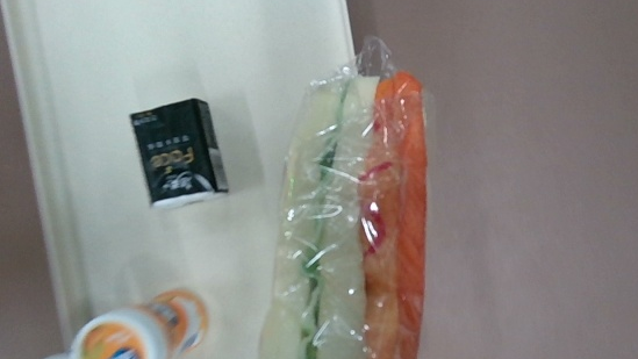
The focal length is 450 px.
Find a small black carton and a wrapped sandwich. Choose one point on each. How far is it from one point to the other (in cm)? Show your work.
Small black carton: at (178, 150), depth ≈ 32.3 cm
Wrapped sandwich: at (350, 281), depth ≈ 11.3 cm
Gap across the image ≈ 15.1 cm
Depth gap = 32.3 - 11.3 = 21.0 cm
Straight-line distance = √(gap across the image² + depth gap²) = √(15.1² + 21.0²) = 25.9 cm
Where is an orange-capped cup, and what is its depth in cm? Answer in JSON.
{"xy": [129, 346], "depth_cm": 27.6}
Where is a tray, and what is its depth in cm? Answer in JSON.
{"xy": [176, 38], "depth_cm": 35.0}
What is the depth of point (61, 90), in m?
0.357
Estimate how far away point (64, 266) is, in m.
0.361
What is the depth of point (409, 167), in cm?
12.5
